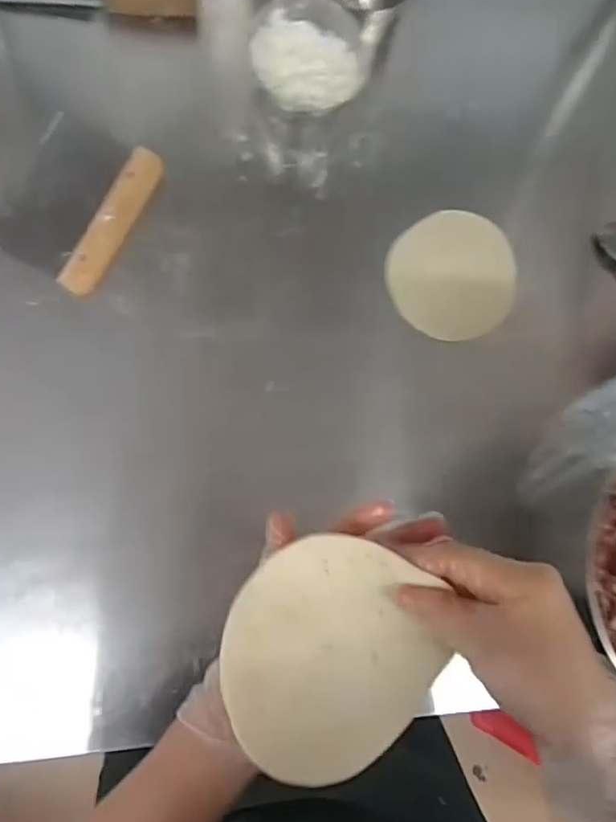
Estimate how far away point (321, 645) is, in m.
0.310
